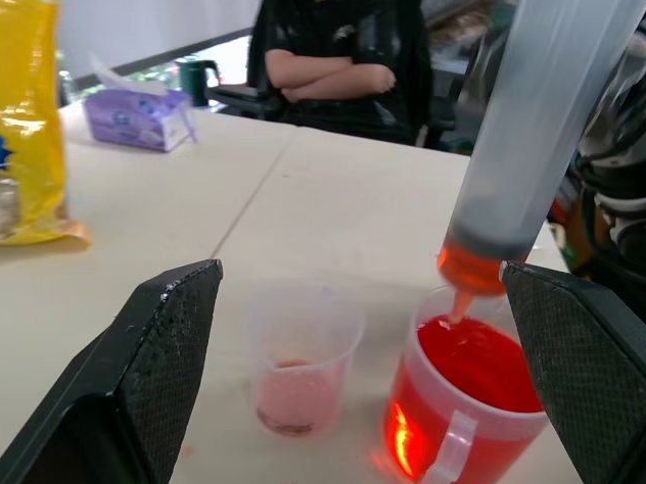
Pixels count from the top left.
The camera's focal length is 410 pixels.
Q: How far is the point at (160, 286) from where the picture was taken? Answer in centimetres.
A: Around 7.5 centimetres.
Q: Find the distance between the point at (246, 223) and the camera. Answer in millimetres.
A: Around 478 millimetres.
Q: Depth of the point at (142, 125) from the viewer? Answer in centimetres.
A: Around 58.3 centimetres.
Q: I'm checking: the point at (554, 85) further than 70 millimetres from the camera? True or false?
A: True.
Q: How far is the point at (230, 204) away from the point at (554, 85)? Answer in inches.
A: Around 16.0 inches.
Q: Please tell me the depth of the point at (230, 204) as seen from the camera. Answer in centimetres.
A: Around 50.9 centimetres.
